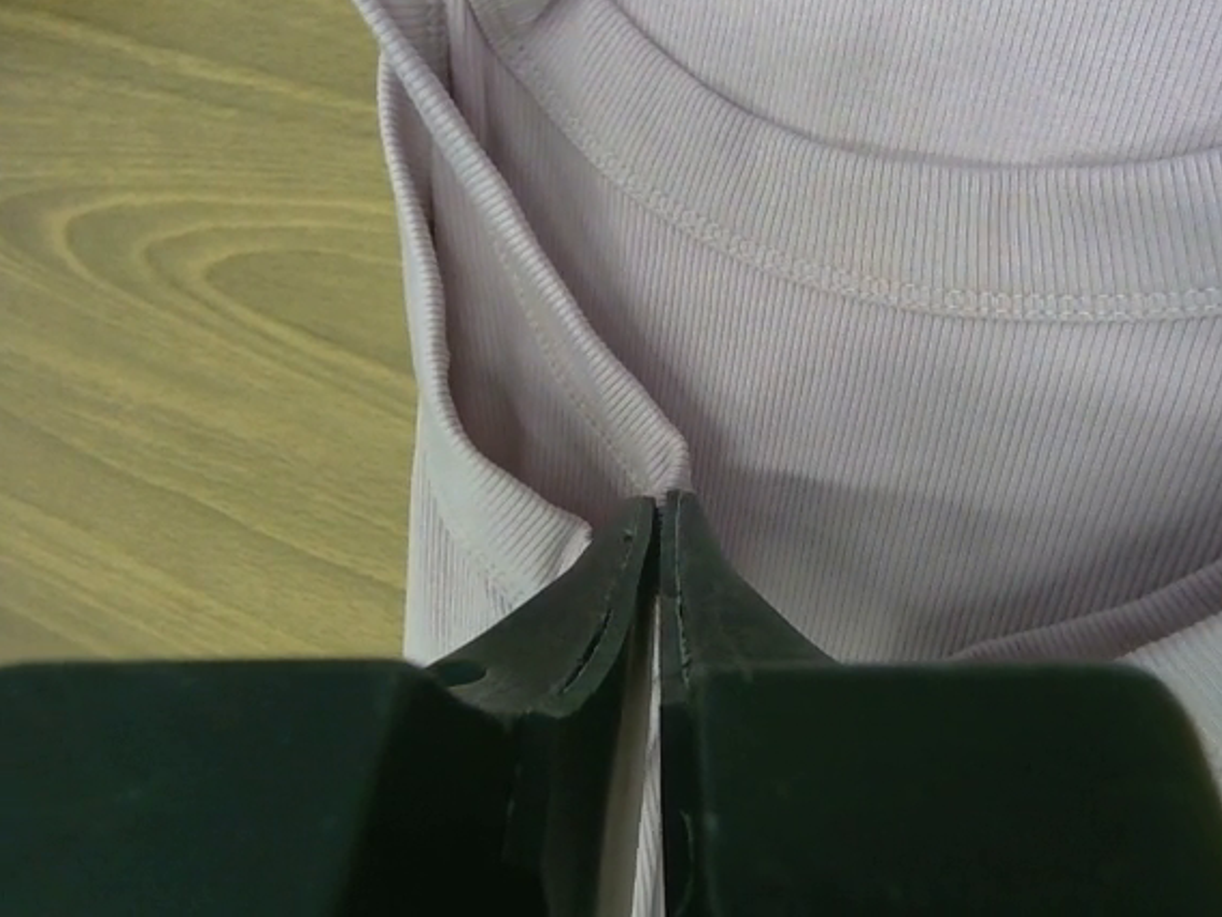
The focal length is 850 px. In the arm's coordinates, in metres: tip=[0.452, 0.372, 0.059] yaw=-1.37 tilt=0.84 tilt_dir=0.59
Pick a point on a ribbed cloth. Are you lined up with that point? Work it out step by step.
Ribbed cloth: pixel (924, 227)
Going straight down, the gripper lands at: (700, 495)
Offset right in the picture ≈ 0.042 m
Offset up in the picture ≈ 0.050 m
Picture right, in the arm's axes = (cos(yaw), sin(yaw)) = (cos(-1.37), sin(-1.37)) = (0.199, -0.980)
Picture up, in the arm's axes = (-sin(yaw), cos(yaw)) = (0.980, 0.199)
Move = offset right × picture right + offset up × picture up = 0.042 × (0.199, -0.980) + 0.050 × (0.980, 0.199) = (0.057, -0.031) m
New position = tip + move = (0.452, 0.372) + (0.057, -0.031) = (0.509, 0.341) m
Length of the move = √(0.057² + (-0.031)²) = 0.065 m
Lined up (within 0.02 m)? 0.065 ≥ 0.02, so no
